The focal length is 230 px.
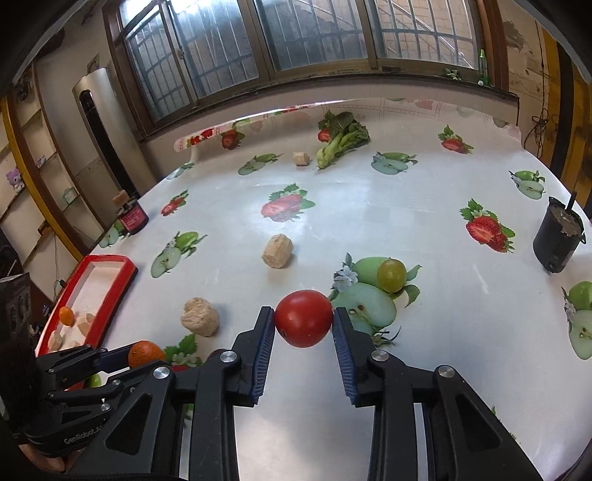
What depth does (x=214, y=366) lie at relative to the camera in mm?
69

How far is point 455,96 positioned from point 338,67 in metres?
0.632

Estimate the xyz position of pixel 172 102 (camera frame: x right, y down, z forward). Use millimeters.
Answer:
(-1138, -1347, 1435)

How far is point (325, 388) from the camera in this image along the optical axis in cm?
14.2

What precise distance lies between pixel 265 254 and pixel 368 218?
123 millimetres

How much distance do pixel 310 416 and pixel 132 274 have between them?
0.309m

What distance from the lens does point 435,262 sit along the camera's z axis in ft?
0.627

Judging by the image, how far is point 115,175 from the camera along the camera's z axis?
1344mm

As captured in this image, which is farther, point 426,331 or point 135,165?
point 135,165

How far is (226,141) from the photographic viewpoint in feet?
1.730

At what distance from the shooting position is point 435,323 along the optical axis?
0.502 feet

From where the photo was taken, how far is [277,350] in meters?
0.170

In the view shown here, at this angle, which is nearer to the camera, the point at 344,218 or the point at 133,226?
the point at 344,218

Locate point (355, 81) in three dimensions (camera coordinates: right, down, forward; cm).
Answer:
(26.8, -86.7, 87.8)

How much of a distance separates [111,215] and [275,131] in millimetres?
2066

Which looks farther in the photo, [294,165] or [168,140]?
[168,140]

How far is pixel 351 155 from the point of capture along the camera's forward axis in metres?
0.375

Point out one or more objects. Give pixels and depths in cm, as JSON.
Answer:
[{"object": "tomato", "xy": [303, 323], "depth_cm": 11.0}]
